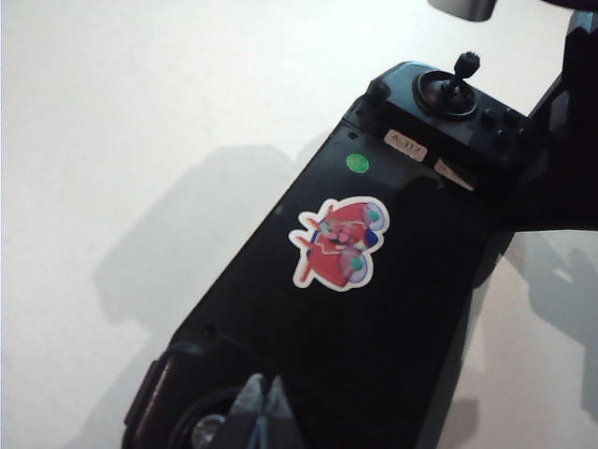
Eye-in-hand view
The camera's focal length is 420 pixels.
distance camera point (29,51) Maybe 18.3 centimetres.
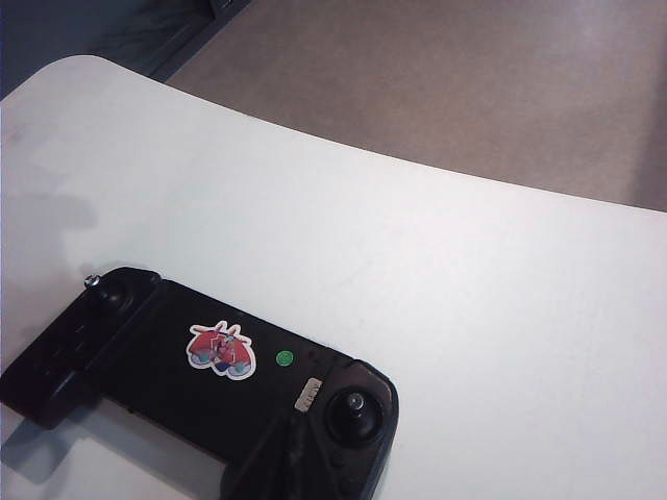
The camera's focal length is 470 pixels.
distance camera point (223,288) Maybe 33.9 centimetres.
